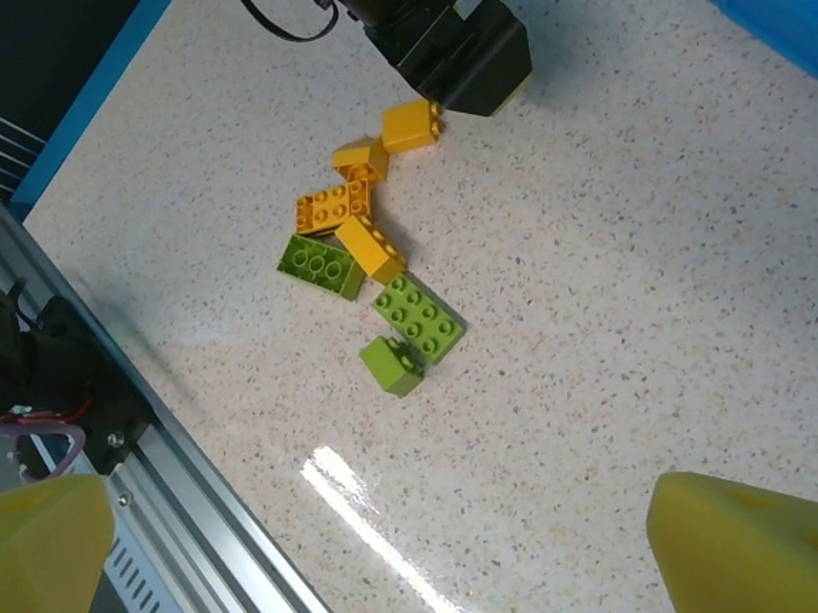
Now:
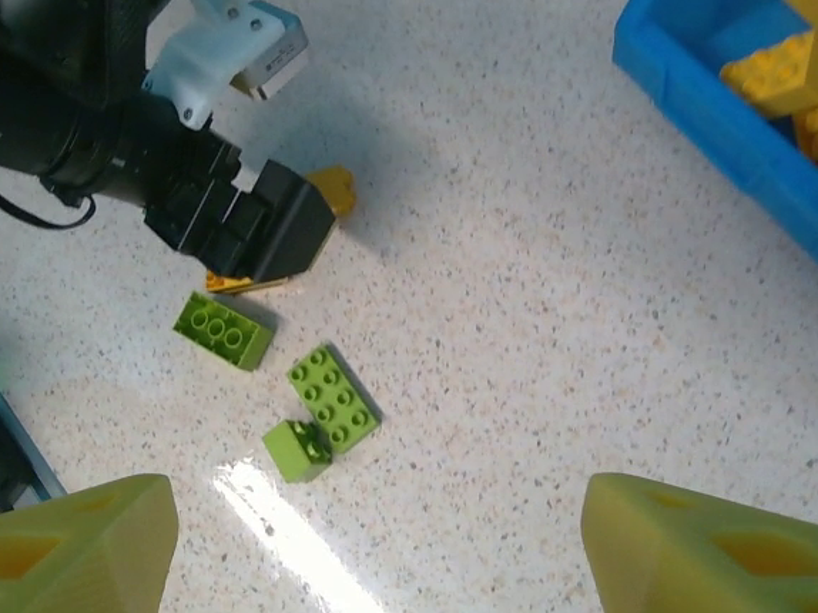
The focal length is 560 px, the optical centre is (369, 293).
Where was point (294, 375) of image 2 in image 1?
[379, 303]
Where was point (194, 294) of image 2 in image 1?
[293, 237]
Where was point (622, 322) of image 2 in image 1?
[699, 221]
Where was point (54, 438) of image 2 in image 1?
[169, 381]
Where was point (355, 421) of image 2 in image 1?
[442, 330]
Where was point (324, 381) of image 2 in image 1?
[407, 301]
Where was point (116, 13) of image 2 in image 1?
moved
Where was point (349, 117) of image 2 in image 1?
hidden
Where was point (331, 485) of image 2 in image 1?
[424, 398]
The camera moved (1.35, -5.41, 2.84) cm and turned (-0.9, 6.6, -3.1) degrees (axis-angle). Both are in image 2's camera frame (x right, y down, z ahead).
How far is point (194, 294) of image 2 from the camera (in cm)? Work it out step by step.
In image 1: (293, 237)
Lens distortion: small
Without the rotation = (293, 237) rotated by (0.9, -6.6, 3.1) degrees = (229, 221)
Shift in y = 221 - 294 = -73 px
Pixels from centre = 221 - 293 = -72 px
Depth = (focal length * move down - pixels from centre * move ahead) / shift = (560 * (-5.41) - (-72) * 2.84) / (-73) = (-3029.6 - (-204.48)) / (-73) = -2825.12 / (-73) = 38.7 cm
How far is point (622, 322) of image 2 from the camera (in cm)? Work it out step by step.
In image 1: (699, 221)
Lens distortion: small
Without the rotation = (699, 221) rotated by (0.9, -6.6, 3.1) degrees = (621, 232)
Shift in y = 232 - 322 = -90 px
Pixels from centre = 232 - 293 = -61 px
Depth = (focal length * move down - pixels from centre * move ahead) / shift = (560 * (-5.41) - (-61) * 2.84) / (-90) = (-3029.6 - (-173.24)) / (-90) = -2856.36 / (-90) = 31.7 cm
